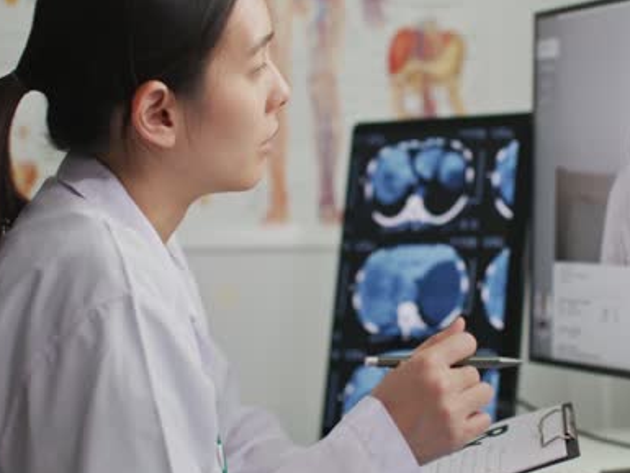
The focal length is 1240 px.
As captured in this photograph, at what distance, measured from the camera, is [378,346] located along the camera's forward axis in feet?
5.80

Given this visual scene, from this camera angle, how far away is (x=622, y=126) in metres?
1.47

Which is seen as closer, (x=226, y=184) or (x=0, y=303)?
(x=0, y=303)

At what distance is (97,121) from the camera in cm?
112

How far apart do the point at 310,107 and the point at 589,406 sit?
723mm

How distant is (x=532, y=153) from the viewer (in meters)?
1.67

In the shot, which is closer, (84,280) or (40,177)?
(84,280)

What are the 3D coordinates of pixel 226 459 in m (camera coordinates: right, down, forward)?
(-0.10, 0.26, 1.47)

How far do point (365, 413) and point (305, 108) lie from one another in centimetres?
114

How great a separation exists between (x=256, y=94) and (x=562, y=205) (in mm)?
574

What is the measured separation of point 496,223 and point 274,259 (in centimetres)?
54

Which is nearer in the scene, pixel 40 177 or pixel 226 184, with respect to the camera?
pixel 226 184

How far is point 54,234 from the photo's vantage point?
1021 mm

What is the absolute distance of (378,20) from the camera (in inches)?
83.3

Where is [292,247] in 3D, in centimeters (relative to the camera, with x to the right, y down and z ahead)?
(-4, 2, 213)

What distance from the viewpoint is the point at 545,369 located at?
85.8 inches

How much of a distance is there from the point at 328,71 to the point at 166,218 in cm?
99

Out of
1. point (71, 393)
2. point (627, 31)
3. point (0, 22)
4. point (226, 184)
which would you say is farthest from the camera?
point (0, 22)

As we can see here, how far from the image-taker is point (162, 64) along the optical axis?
3.58 ft

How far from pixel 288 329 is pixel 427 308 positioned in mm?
459

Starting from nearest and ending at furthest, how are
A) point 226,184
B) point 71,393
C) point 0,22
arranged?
1. point 71,393
2. point 226,184
3. point 0,22

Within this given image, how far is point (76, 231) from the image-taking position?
1.02 metres

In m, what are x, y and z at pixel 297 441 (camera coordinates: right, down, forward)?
(-0.03, 0.35, 2.16)
